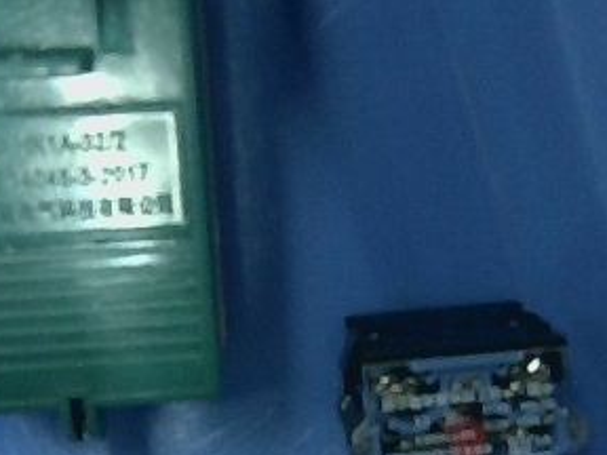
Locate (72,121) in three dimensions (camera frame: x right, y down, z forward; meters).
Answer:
(-0.032, -0.015, 0.137)

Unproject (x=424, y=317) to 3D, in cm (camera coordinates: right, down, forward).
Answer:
(2.1, 1.6, 17.2)

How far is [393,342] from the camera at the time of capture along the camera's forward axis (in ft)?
0.520

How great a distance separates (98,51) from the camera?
135mm

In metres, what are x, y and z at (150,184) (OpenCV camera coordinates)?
(-0.022, -0.006, 0.140)

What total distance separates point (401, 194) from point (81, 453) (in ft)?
0.246

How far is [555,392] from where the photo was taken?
155 mm

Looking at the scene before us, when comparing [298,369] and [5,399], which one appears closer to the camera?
[5,399]

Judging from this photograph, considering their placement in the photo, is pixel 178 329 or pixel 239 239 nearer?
pixel 178 329

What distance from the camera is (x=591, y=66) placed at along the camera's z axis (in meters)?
0.145

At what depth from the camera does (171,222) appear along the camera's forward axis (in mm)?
142

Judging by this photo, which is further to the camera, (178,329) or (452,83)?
(452,83)

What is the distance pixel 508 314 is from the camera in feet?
0.558

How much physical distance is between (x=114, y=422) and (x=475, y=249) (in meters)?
0.072

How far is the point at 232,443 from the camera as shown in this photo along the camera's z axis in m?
0.180

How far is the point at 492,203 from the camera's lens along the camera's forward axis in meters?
0.173

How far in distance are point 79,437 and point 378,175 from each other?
6.6 centimetres

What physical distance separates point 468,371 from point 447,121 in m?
0.044

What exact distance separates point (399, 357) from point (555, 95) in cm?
4.7

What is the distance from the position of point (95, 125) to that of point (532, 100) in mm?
69

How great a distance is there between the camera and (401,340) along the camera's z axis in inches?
6.27
